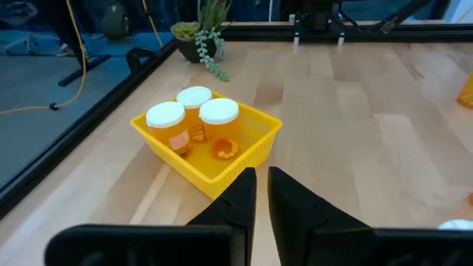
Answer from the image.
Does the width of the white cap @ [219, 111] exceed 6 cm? No.
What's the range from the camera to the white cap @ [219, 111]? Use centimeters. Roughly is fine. 27 cm.
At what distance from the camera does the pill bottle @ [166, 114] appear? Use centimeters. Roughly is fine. 28 cm.
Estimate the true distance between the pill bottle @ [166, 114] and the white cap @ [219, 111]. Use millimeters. 62 mm.
